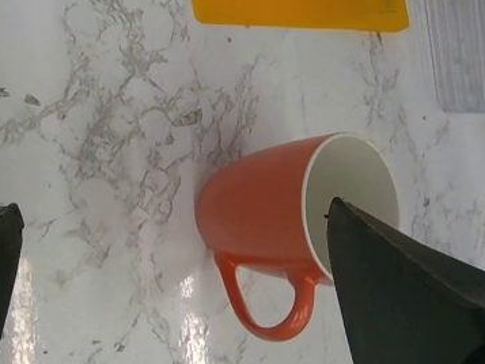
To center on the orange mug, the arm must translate right.
